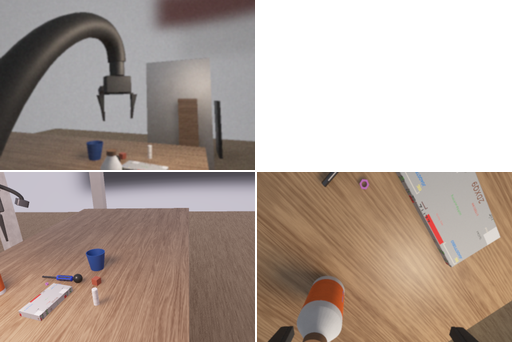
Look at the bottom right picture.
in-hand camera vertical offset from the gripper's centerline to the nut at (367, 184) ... up by 9.3cm
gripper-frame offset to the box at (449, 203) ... right by 13.1cm, up by 6.6cm, forward by 21.4cm
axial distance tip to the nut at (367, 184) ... 22.7cm
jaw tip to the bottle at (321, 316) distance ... 14.0cm
